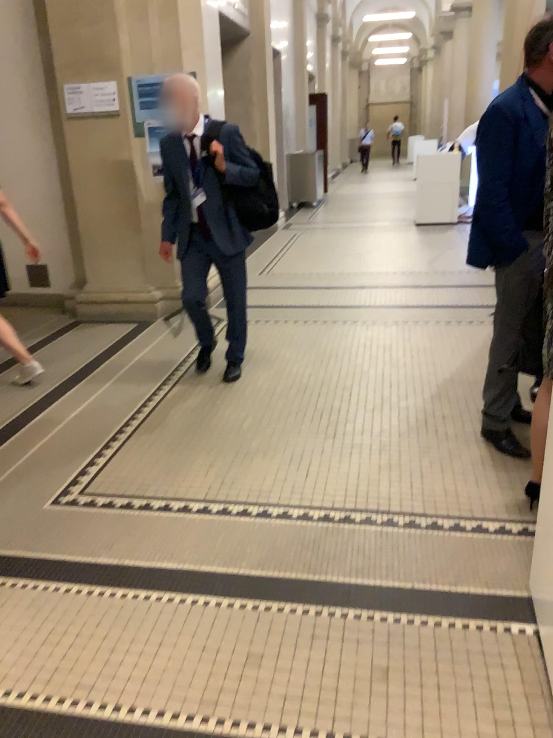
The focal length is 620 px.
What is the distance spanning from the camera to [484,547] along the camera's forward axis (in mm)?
2180

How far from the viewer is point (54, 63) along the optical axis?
467 cm

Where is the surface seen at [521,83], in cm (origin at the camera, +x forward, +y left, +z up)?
(256, -102, 115)

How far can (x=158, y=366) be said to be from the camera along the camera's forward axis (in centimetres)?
402

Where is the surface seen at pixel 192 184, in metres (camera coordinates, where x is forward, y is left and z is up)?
(3.38, 0.45, 0.97)

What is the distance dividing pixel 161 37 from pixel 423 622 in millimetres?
4470

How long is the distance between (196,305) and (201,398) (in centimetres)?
58

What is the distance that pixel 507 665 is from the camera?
171 centimetres

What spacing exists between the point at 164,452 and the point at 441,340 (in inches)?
89.3

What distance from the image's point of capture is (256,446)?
294 centimetres

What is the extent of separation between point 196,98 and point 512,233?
1856 mm

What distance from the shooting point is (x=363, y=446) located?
2912mm

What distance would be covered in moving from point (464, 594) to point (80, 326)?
12.6ft

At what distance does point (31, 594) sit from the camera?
2.06 metres

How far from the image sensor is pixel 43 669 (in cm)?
174

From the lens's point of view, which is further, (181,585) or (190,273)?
(190,273)

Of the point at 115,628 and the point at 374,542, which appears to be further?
the point at 374,542

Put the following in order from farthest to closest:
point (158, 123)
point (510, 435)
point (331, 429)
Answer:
point (158, 123)
point (331, 429)
point (510, 435)

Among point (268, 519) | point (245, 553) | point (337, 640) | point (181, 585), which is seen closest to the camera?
point (337, 640)

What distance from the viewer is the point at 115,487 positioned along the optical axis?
265cm

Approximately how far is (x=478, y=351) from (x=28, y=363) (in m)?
2.96

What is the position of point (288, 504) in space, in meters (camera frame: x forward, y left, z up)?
(2.49, -0.05, -0.58)

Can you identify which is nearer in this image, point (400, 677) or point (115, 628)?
point (400, 677)
